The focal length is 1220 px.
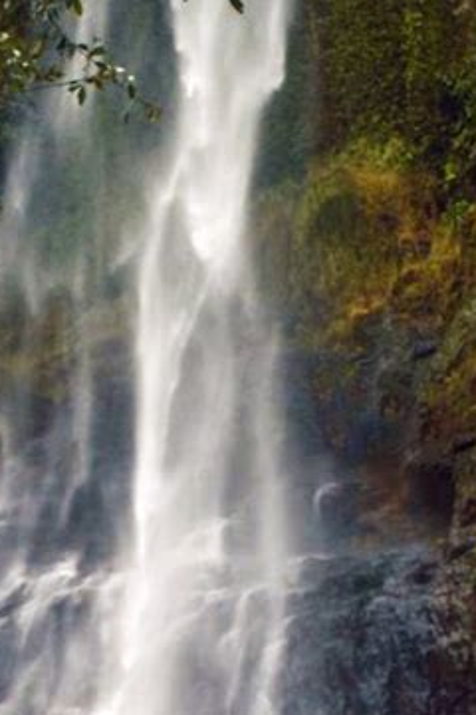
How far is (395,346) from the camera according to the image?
18163mm

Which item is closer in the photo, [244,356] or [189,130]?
[244,356]

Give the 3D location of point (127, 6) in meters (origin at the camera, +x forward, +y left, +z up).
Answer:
(26.51, 2.34, 7.42)

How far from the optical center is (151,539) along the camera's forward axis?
1867cm

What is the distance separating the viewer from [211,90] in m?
25.0

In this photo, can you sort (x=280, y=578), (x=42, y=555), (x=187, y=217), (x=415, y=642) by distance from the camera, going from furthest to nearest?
1. (x=187, y=217)
2. (x=42, y=555)
3. (x=280, y=578)
4. (x=415, y=642)

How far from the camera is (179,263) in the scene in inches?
902

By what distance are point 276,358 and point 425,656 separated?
823cm

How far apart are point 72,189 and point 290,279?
20.9 feet

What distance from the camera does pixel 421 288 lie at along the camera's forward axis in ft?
59.7

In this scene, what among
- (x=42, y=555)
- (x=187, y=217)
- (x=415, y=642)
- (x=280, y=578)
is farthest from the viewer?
(x=187, y=217)

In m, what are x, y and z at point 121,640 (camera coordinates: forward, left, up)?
(16.41, 1.59, -3.86)

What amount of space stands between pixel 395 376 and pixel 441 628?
18.9 feet

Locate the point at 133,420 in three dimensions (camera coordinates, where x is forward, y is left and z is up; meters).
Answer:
(21.02, 1.80, -1.08)

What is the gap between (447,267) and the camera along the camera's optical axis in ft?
57.5

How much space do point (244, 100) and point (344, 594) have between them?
42.4 feet

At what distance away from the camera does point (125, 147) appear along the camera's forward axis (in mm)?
25317

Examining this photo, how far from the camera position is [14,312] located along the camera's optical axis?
23.5 m

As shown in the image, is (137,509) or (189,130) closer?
(137,509)

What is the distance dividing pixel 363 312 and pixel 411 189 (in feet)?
6.65

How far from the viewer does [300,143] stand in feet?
74.0

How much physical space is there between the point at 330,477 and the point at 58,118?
39.2ft

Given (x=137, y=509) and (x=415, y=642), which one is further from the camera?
(x=137, y=509)
